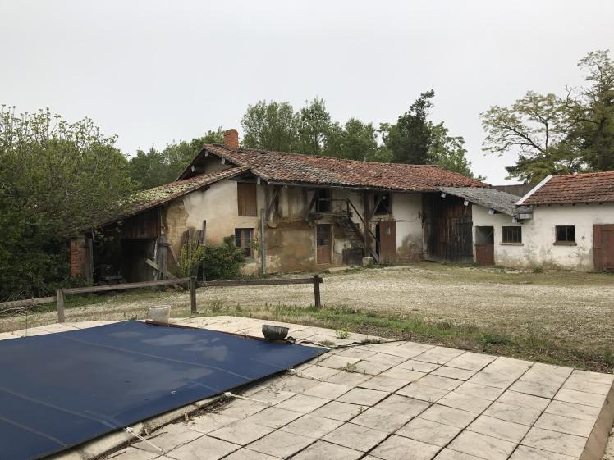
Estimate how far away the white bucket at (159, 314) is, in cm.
799.6
